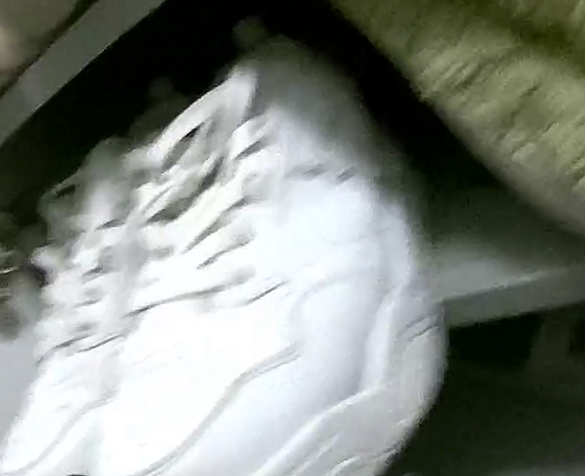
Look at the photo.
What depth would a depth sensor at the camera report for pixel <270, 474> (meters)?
0.150

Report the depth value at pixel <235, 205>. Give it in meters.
0.187

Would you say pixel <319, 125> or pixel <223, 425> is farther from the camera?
pixel <319, 125>

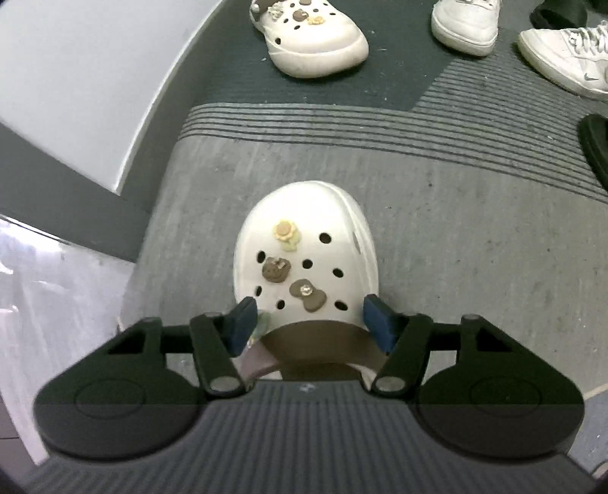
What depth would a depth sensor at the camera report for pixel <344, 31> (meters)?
0.255

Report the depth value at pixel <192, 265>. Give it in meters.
0.282

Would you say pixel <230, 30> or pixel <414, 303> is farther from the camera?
pixel <230, 30>

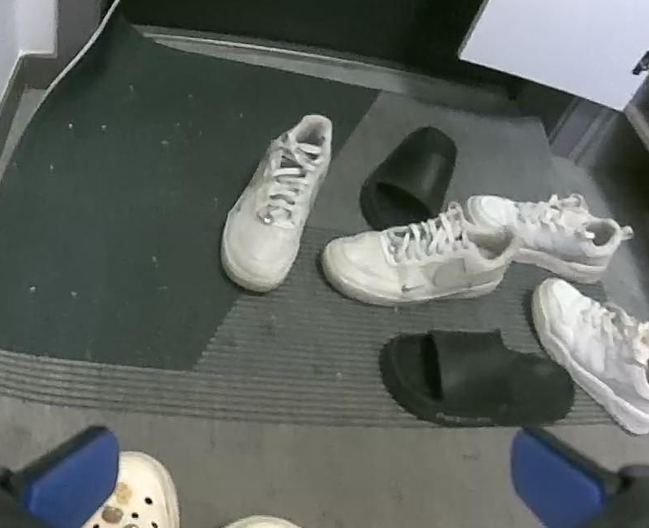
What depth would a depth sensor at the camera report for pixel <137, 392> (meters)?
0.646

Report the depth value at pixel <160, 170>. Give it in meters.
0.854

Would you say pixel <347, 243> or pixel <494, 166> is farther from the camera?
pixel <494, 166>

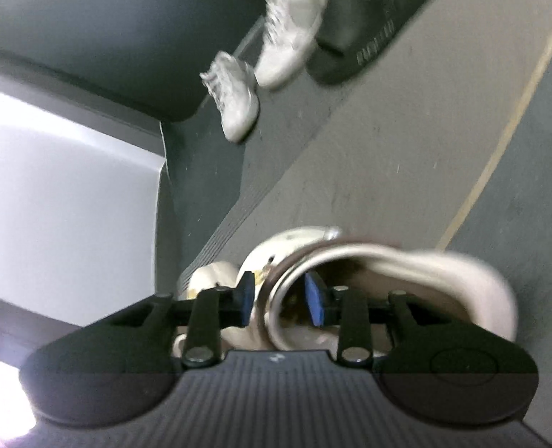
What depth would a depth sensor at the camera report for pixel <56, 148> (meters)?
0.621

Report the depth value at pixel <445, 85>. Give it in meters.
0.205

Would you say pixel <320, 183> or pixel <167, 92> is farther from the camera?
pixel <167, 92>

